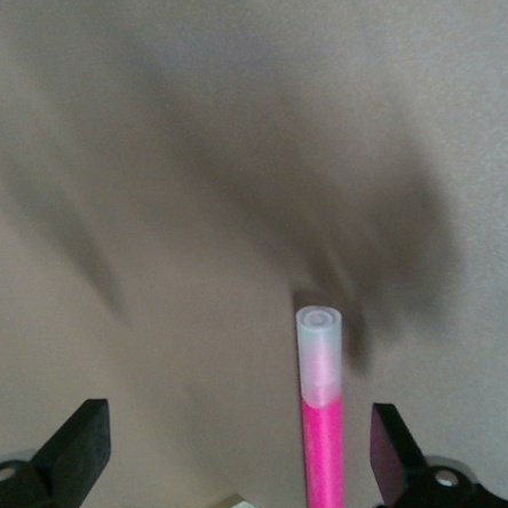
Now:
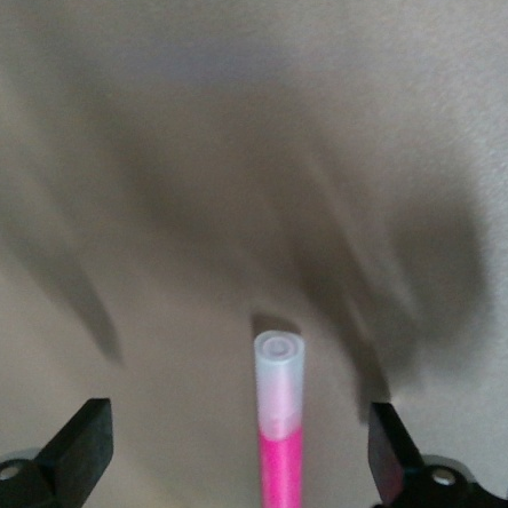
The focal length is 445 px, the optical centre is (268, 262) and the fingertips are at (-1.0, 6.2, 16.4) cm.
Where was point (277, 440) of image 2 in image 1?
[319, 407]
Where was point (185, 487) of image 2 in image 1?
[231, 469]
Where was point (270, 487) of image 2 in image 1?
[314, 458]
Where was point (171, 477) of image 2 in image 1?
[218, 460]
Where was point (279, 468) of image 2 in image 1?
[322, 437]
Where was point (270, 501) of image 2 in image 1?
[314, 472]
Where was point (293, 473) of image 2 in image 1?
[335, 442]
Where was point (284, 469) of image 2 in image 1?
[326, 439]
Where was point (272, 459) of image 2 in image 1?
[315, 427]
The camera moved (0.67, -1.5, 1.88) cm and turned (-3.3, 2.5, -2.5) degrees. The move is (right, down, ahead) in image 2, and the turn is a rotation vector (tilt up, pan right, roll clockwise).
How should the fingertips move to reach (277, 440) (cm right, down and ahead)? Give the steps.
In image 1: (319, 407)
Lens distortion: small
Without the rotation = (319, 407) rotated by (3.3, -2.5, 2.5) degrees = (293, 380)
Disparity in y = 380 - 440 = -60 px
Pixels from centre = 380 - 262 = 118 px
Depth = (focal length * move down - pixels from centre * move ahead) / disparity = (445 * (-1.5) - 118 * 1.88) / (-60) = (-667.5 - 221.84) / (-60) = -889.34 / (-60) = 14.8 cm
Right of the camera = (x - centre x) * depth / focal length = (277 - 268) * 14.8 / 445 = 0.3 cm
Down from the camera = (y - centre y) * depth / focal length = (440 - 262) * 14.8 / 445 = 5.9 cm
Offset = (right, down, depth) - fingertips = (0.3, 5.9, 14.8) - (-1.0, 6.2, 16.4) = (1.3, -0.3, -1.6) cm
Would the fingertips close on that exact spot? yes
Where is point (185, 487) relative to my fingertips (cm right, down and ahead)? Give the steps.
In image 1: (231, 469)
Lens distortion: small
Without the rotation = (231, 469) rotated by (3.3, -2.5, 2.5) degrees = (204, 437)
Disparity in y = 437 - 487 = -50 px
Pixels from centre = 437 - 262 = 175 px
Depth = (focal length * move down - pixels from centre * move ahead) / disparity = (445 * (-1.5) - 175 * 1.88) / (-50) = (-667.5 - 329) / (-50) = -996.5 / (-50) = 19.9 cm
Right of the camera = (x - centre x) * depth / focal length = (185 - 268) * 19.9 / 445 = -3.7 cm
Down from the camera = (y - centre y) * depth / focal length = (487 - 262) * 19.9 / 445 = 10.1 cm
Offset = (right, down, depth) - fingertips = (-3.7, 10.1, 19.9) - (-1.0, 6.2, 16.4) = (-2.7, 3.9, 3.5) cm
Would the fingertips close on that exact spot? no
